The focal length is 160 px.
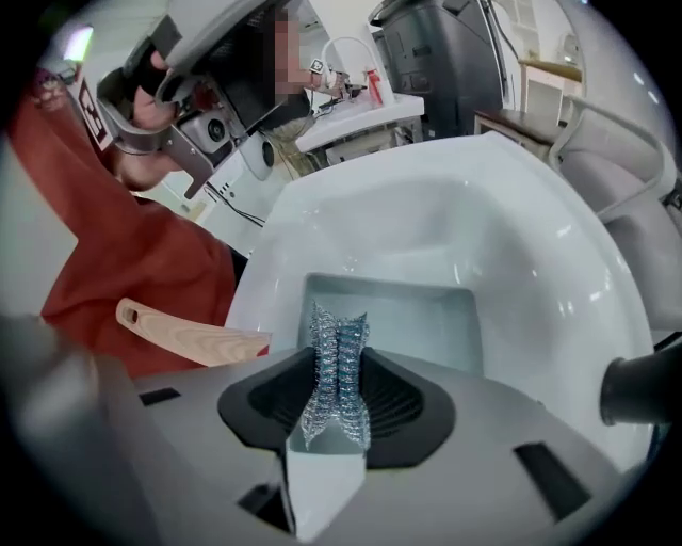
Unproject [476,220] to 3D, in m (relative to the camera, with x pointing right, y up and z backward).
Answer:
(0.162, 0.061, -0.154)

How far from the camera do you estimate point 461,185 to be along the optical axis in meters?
0.149

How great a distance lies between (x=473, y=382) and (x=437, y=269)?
179 mm

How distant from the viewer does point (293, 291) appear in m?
0.152

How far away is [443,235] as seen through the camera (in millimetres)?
202

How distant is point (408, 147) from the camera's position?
0.663 feet

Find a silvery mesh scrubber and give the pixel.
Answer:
(335, 389)

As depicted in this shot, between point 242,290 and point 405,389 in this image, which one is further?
point 242,290

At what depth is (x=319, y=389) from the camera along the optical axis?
9.3 cm

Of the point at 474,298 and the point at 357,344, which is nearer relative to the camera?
the point at 357,344

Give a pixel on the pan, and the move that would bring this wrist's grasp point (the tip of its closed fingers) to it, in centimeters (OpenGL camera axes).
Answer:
(421, 310), offset (11.1, 0.2, -8.7)

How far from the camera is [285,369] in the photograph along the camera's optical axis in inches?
2.82

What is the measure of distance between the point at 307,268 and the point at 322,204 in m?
0.092

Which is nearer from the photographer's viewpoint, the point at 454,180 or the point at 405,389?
the point at 405,389

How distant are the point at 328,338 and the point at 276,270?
10.3 cm

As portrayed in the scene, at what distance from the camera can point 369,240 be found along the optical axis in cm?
23.3

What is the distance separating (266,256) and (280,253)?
18mm

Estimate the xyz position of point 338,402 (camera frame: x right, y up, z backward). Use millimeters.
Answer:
(-2, -87, -89)

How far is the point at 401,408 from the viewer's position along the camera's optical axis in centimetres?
6.1
